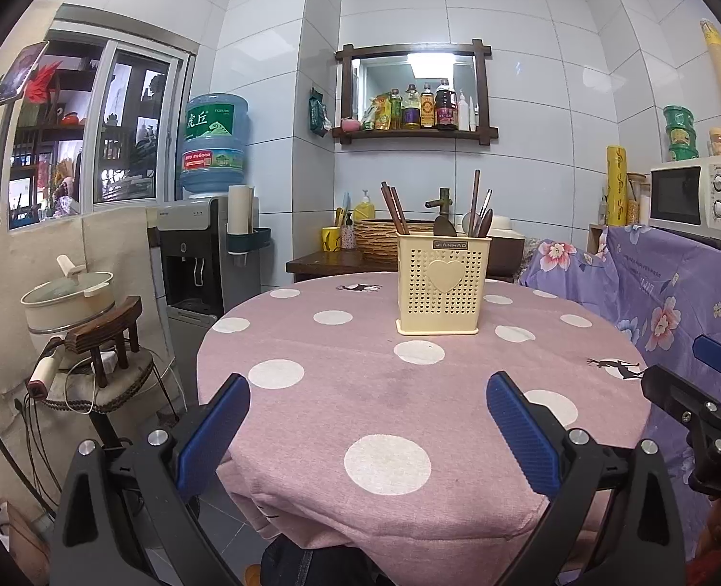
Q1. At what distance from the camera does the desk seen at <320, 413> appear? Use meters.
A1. 0.272 meters from the camera.

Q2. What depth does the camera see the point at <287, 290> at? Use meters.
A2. Estimated at 0.694 meters.

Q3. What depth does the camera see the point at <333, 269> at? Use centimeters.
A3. 100.7 centimeters from the camera.

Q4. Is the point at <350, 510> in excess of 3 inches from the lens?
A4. Yes

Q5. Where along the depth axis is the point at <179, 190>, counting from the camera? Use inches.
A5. The camera is 40.8 inches from the point at <179, 190>.

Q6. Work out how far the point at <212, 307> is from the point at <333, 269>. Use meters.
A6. Looks like 0.461 meters.

